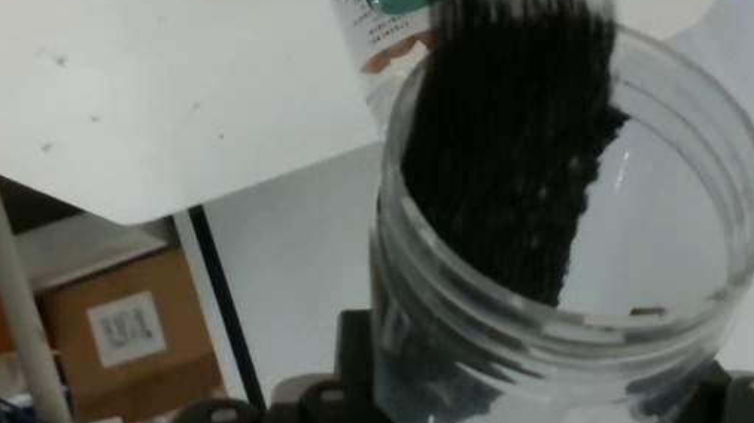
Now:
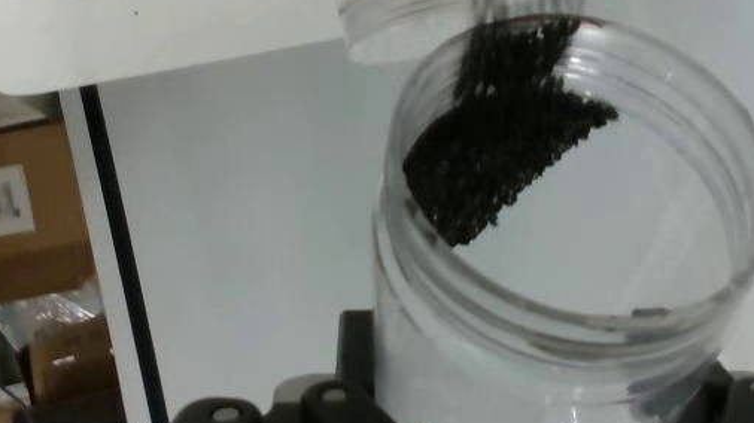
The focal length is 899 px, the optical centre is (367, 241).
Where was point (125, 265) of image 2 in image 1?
[245, 368]
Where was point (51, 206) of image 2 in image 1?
[178, 324]
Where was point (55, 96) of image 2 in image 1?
[170, 221]
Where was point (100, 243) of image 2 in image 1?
[221, 350]
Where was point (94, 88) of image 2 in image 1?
[201, 209]
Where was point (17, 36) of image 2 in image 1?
[124, 171]
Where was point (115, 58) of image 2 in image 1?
[211, 179]
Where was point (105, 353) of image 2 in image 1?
out of view
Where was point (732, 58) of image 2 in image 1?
out of view
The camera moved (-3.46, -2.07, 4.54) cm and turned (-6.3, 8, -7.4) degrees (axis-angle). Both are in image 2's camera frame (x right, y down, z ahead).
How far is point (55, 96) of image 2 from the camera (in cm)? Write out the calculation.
In image 1: (170, 221)
Lens distortion: small
Corrected for the turn = (170, 221) rotated by (6.3, -8, 7.4) degrees = (42, 84)
Parallax in x = 42 - 55 = -13 px
Pixels from centre = 42 - 367 = -325 px
Depth = (focal length * move right - pixels from centre * move ahead) / parallax = (899 * (-3.46) - (-325) * 4.54) / (-13) = (-3110.54 - (-1475.5)) / (-13) = -1635.04 / (-13) = 125.8 cm
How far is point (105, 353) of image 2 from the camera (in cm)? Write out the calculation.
In image 1: out of view, so can't triangulate
Estimated depth ≈ 183.7 cm
